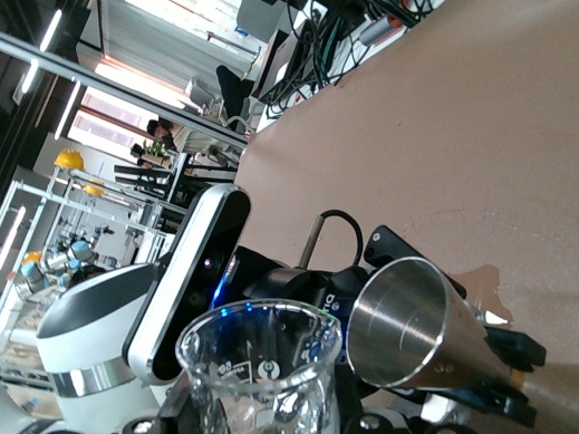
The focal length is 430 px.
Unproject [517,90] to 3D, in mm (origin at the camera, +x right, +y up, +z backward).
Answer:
(221, 123, -415)

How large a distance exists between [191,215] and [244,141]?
1.227 m

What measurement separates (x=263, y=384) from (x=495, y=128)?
15.54 inches

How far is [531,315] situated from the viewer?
0.319m

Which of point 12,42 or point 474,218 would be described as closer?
point 474,218

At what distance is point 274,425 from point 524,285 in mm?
286

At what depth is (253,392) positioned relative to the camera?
0.383ft

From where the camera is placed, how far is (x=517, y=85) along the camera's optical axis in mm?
418

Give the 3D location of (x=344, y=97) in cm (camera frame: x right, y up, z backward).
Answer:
(10.4, 22.7, -82.4)

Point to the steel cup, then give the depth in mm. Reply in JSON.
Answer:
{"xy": [412, 325], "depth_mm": 159}

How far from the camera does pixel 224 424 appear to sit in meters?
0.121

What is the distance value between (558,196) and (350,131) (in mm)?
441

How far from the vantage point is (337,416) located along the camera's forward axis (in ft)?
0.409

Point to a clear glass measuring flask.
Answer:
(261, 386)

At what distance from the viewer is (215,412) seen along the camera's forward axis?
121 mm

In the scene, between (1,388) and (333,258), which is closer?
(1,388)

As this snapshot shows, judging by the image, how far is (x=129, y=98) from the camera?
133.4 cm

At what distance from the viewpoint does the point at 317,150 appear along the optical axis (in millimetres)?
857

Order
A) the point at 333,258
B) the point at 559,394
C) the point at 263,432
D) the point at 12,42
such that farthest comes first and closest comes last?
the point at 12,42
the point at 333,258
the point at 559,394
the point at 263,432
